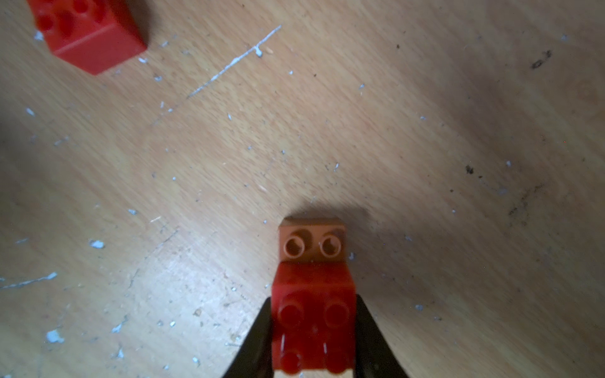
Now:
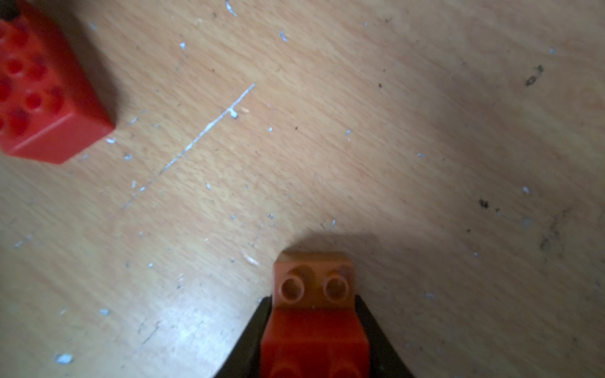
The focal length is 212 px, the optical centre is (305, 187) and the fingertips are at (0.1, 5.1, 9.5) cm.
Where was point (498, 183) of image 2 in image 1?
[486, 154]
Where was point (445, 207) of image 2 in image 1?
[435, 168]
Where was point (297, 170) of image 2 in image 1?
[310, 114]
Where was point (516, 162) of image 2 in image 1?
[506, 138]
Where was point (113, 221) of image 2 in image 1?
[142, 136]
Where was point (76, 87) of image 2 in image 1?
[115, 1]
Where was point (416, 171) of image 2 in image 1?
[416, 132]
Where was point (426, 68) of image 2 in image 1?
[443, 36]
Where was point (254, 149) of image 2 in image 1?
[274, 89]
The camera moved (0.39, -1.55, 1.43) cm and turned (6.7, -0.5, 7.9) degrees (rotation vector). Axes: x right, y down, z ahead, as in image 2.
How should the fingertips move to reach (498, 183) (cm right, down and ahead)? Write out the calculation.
Match in image 1: (486, 154)
Lens distortion: small
Without the rotation = (486, 154) rotated by (-6.7, 0.5, -7.9) degrees = (481, 155)
Parallax in y = 155 - 183 = -28 px
Pixels from centre = 155 - 187 = -32 px
Depth = (focal length * move down - pixels from centre * move ahead) / parallax = (212 * (-1.55) - (-32) * 1.43) / (-28) = (-328.6 - (-45.76)) / (-28) = -282.84 / (-28) = 10.1 cm
Right of the camera = (x - centre x) * depth / focal length = (498 - 305) * 10.1 / 212 = 9.2 cm
Down from the camera = (y - centre y) * depth / focal length = (183 - 187) * 10.1 / 212 = -0.2 cm
From the fingertips = (right, down, depth) - fingertips = (9.2, -0.2, 10.1) - (0.1, 5.1, 9.5) = (9.1, -5.3, 0.6) cm
If I closed now, would that point be between the fingertips? no
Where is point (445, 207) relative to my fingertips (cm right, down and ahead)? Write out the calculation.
Match in image 1: (435, 168)
Lens distortion: small, but non-square pixels can throw off triangulation
Depth by eye ~ 10.3 cm
Right of the camera = (x - centre x) * depth / focal length = (445 - 305) * 10.3 / 212 = 6.8 cm
Down from the camera = (y - centre y) * depth / focal length = (207 - 187) * 10.3 / 212 = 1.0 cm
From the fingertips = (right, down, depth) - fingertips = (6.8, 1.0, 10.3) - (0.1, 5.1, 9.5) = (6.7, -4.1, 0.8) cm
If I closed now, would that point be between the fingertips? no
